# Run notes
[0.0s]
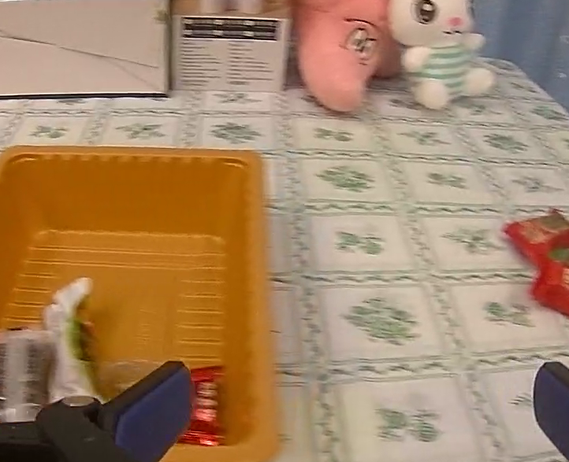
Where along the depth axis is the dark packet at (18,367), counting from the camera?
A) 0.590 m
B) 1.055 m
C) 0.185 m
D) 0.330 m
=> D
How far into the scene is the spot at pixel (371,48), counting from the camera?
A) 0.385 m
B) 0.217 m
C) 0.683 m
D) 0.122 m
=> C
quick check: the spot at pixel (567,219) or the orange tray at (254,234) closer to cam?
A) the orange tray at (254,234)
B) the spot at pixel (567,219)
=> A
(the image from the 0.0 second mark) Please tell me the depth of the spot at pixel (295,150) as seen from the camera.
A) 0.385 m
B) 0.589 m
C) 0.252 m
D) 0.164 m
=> B
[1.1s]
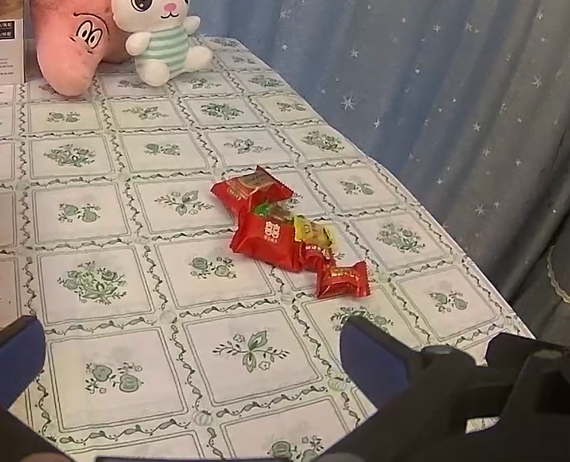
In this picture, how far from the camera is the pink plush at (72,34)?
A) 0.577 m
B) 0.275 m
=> A
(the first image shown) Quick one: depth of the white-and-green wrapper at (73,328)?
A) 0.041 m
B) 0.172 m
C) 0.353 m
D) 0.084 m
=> C
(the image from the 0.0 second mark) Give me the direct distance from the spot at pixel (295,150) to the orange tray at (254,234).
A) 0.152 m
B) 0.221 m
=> B
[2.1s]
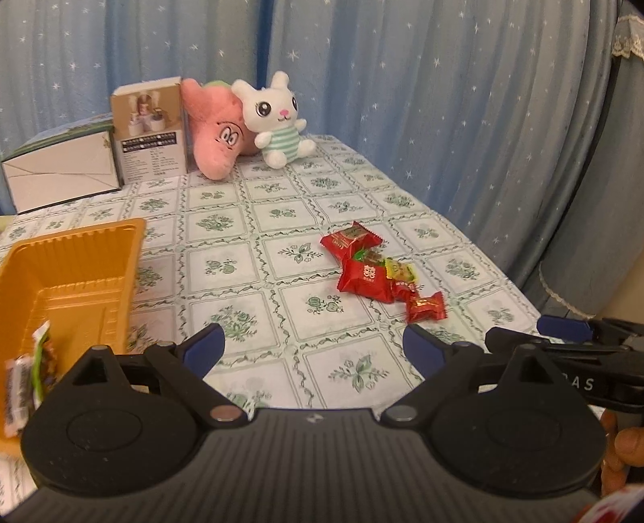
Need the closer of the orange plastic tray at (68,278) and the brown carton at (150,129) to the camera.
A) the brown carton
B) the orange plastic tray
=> B
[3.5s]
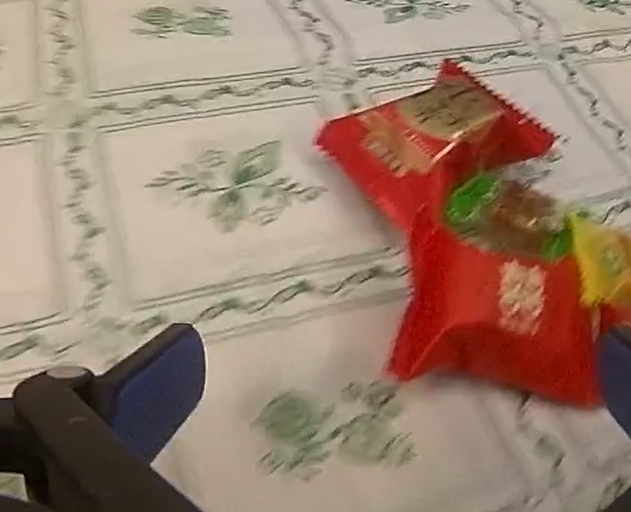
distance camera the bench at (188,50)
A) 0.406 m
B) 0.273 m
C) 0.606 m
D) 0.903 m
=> B
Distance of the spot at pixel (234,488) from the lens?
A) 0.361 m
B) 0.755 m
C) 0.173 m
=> C
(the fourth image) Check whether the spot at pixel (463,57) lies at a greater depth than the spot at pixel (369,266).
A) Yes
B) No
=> A
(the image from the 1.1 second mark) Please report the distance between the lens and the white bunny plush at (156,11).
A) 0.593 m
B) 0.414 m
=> A
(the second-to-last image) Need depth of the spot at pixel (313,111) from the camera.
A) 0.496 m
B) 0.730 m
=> B
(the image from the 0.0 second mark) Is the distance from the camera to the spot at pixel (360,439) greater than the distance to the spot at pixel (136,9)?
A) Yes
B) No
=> B
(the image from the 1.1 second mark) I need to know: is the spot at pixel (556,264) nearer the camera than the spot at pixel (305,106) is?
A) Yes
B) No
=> B
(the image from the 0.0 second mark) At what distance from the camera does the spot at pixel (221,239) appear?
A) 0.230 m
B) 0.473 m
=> B
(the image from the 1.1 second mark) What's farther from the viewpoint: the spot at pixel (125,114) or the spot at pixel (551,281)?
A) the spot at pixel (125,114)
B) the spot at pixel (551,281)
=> B
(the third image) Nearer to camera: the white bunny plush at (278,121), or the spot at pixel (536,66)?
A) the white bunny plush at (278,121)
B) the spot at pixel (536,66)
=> A
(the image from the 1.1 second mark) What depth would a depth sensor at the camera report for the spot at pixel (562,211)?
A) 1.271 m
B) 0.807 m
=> A
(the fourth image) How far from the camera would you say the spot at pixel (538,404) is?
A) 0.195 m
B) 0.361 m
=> A
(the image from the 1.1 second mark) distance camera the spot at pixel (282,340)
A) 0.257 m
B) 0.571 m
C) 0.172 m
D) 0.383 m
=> D
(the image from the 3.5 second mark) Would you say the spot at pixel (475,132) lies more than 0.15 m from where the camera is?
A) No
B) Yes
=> B
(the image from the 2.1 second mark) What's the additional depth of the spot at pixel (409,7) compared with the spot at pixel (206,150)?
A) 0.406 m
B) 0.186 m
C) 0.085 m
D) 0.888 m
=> C
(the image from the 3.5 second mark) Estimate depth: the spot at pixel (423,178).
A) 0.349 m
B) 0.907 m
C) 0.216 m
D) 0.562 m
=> C
